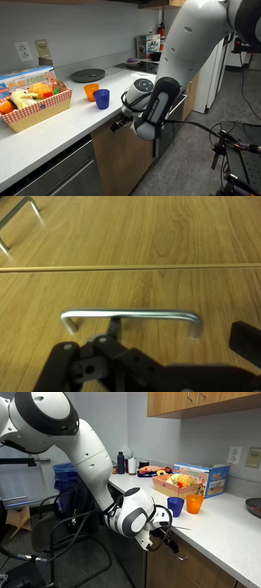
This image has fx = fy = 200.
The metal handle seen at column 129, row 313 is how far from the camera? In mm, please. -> 144
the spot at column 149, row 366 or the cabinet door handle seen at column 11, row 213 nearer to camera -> spot at column 149, row 366
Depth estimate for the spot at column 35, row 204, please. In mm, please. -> 333
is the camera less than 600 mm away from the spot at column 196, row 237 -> yes
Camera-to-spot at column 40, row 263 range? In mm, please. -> 249
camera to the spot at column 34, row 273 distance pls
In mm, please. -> 240
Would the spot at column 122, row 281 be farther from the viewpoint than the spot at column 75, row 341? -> yes
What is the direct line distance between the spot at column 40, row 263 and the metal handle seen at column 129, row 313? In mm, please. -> 160
